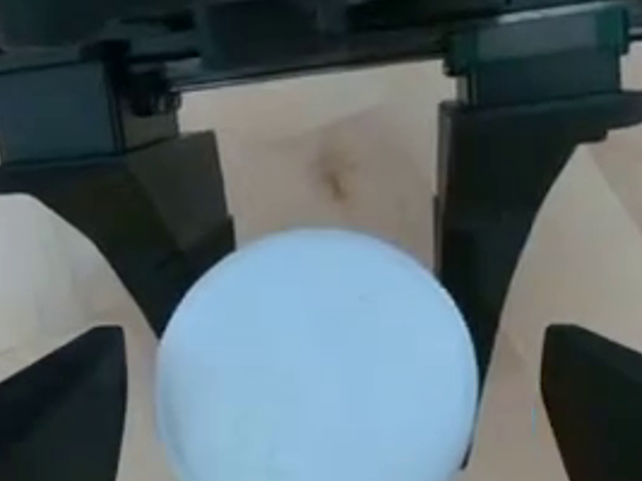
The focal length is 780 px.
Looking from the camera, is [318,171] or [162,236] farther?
[318,171]

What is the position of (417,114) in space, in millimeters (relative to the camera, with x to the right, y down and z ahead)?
(29, -38, 238)

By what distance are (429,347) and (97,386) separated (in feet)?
0.139

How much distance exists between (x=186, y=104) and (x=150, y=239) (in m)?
0.112

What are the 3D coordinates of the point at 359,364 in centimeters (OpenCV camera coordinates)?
(0.5, 1.6, 10.3)

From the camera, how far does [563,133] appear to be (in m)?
0.121

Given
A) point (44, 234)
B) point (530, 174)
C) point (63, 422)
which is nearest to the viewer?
point (63, 422)

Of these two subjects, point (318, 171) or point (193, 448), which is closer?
point (193, 448)

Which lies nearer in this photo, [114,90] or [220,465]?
[220,465]

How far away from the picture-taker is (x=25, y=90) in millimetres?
127

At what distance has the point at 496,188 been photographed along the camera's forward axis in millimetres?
130

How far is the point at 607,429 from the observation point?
0.093m

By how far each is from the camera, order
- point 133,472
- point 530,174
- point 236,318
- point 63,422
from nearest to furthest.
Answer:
point 63,422 → point 236,318 → point 530,174 → point 133,472

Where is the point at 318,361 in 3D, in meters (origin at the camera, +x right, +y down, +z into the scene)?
(-0.001, 0.016, 0.103)

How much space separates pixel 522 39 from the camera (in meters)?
0.124

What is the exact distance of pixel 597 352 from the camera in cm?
9.8

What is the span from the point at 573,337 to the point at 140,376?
0.136m

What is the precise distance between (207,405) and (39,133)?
5.8cm

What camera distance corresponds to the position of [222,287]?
0.108m

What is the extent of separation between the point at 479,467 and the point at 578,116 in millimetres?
108

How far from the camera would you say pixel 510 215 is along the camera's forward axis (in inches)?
5.24

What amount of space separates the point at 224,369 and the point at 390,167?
0.453ft

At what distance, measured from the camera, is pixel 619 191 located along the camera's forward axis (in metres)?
0.226
